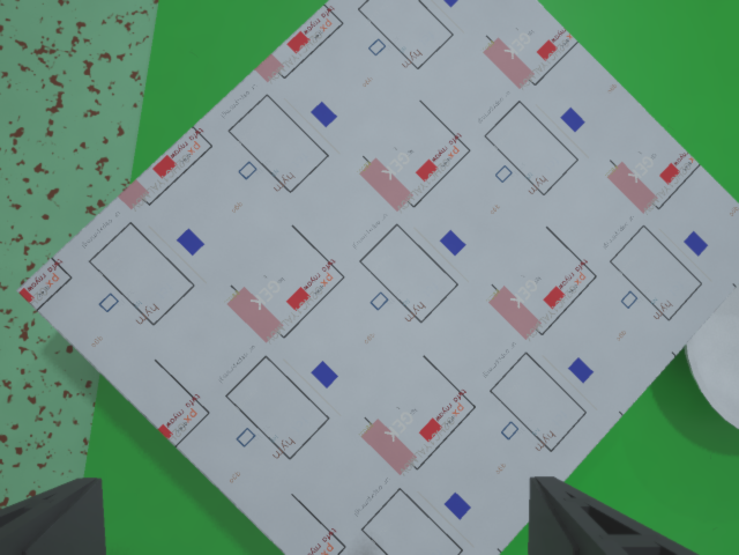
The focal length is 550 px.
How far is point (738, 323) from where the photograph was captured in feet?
0.939

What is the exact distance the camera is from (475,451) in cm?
21.5

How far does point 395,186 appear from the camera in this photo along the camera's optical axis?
21.9 centimetres

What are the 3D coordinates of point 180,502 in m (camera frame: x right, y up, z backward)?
(-0.090, -0.107, -0.262)

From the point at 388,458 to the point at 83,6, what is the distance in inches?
10.38

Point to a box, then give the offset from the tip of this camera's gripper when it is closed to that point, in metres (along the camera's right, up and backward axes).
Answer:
(400, 275), offset (0.023, 0.049, -0.107)

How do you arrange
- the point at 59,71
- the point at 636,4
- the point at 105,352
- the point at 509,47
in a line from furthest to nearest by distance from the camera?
1. the point at 636,4
2. the point at 59,71
3. the point at 509,47
4. the point at 105,352

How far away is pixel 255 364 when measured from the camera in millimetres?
210

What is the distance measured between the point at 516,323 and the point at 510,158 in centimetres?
6.7

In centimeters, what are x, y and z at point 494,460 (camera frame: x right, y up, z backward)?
(4.9, -7.2, -21.5)

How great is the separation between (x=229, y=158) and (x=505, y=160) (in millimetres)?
111

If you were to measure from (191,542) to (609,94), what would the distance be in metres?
0.277

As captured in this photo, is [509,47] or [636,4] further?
[636,4]

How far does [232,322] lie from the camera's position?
0.691 ft

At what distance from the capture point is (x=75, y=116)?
0.271 metres

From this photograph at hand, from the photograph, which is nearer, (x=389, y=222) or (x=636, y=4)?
(x=389, y=222)

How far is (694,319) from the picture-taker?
226mm

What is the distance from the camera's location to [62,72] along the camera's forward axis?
0.272m
